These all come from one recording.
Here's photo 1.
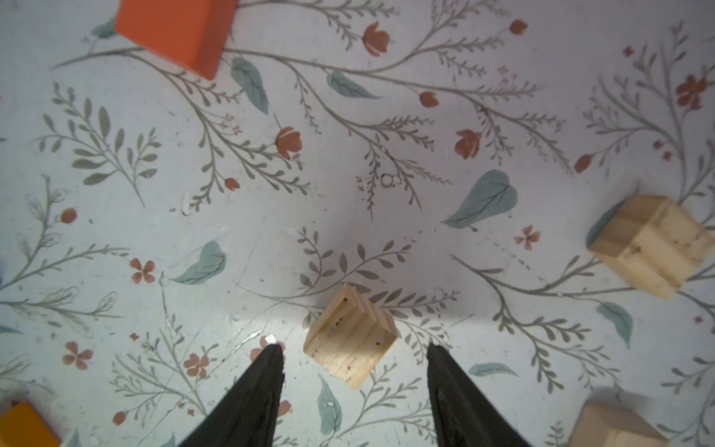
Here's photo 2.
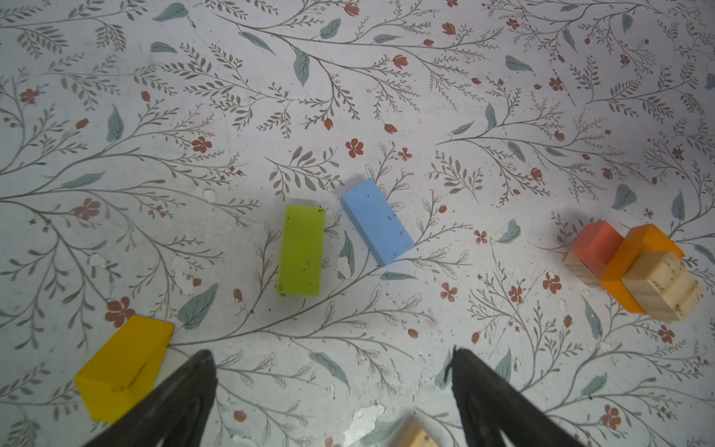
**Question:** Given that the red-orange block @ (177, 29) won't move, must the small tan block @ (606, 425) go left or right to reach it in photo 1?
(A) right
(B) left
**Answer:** (B) left

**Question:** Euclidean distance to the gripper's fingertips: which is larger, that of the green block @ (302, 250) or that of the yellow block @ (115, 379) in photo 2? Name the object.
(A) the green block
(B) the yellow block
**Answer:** (B) the yellow block

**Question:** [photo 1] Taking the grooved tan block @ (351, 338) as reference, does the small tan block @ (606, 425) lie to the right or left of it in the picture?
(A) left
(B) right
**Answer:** (B) right

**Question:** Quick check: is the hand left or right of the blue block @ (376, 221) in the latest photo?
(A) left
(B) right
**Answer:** (A) left

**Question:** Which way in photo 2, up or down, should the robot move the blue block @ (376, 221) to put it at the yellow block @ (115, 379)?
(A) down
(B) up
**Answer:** (A) down

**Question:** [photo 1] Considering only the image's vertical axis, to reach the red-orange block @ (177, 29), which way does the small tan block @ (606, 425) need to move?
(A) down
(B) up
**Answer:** (B) up

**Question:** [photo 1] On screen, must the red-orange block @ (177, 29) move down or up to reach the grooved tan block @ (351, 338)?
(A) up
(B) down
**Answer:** (B) down

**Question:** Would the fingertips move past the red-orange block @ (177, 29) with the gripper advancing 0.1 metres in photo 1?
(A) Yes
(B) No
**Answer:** (A) Yes

